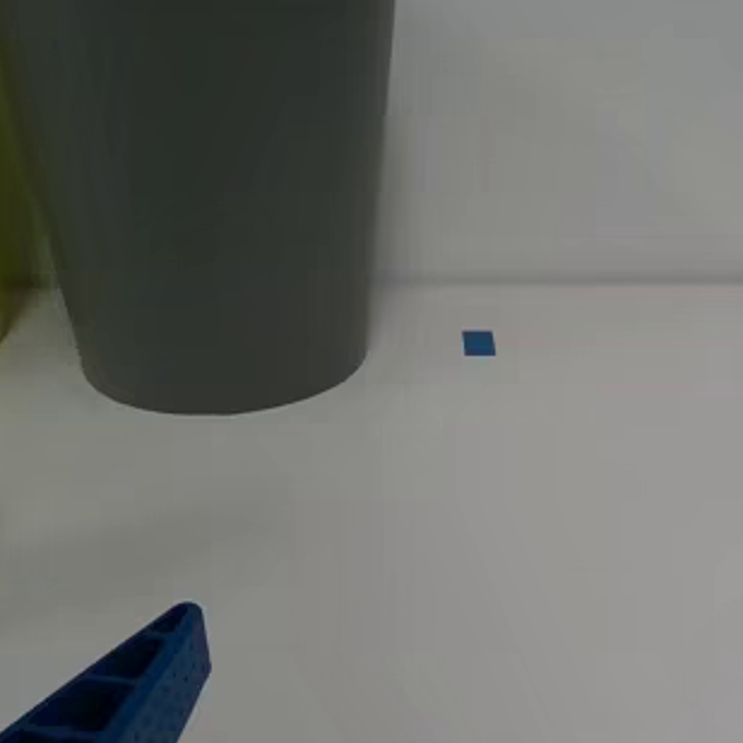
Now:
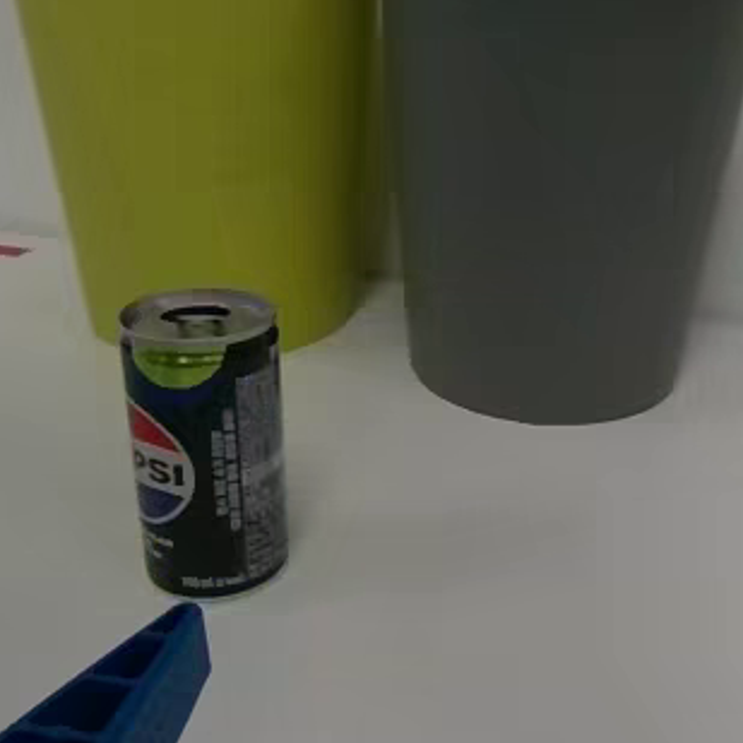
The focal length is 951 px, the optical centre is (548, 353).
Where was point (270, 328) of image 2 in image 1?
out of view
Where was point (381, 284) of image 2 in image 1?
[36, 296]
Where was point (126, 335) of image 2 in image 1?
out of view
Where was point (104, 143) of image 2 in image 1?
out of view
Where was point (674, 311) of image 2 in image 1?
[352, 283]
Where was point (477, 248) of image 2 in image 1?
[137, 244]
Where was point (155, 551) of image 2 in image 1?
out of view
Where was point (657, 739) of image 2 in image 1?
[389, 688]
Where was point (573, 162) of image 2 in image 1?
[226, 146]
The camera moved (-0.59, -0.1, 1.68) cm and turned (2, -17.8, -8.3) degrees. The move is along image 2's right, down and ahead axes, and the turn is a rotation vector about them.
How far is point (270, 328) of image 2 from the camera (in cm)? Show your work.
In image 1: out of view, so can't triangulate
Depth ≈ 32.3 cm
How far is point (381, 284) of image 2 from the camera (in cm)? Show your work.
In image 1: (36, 296)
Lens distortion: small
Corrected for the turn = (36, 296) rotated by (-2, 17.8, 8.3) degrees = (381, 288)
Parallax in y = 288 − 284 = 4 px, too small to triangulate
Depth ≈ 67.2 cm
